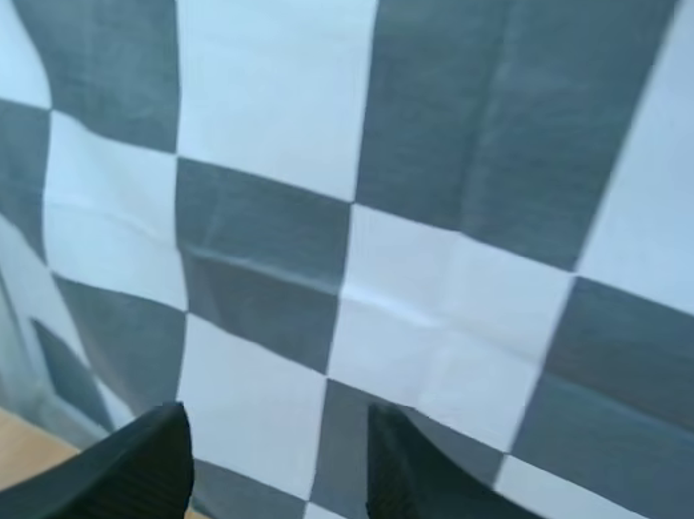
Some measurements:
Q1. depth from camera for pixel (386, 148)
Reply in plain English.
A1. Around 34.6 cm.

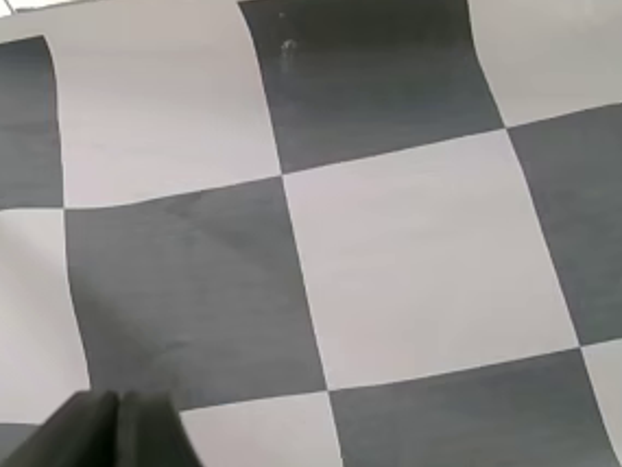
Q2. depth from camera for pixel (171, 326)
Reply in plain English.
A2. Around 55.5 cm.

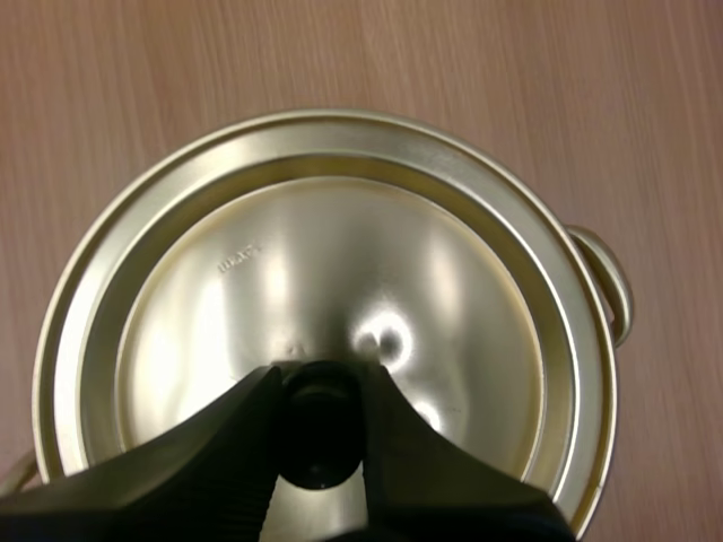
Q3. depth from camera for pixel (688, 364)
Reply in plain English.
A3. Around 24.8 cm.

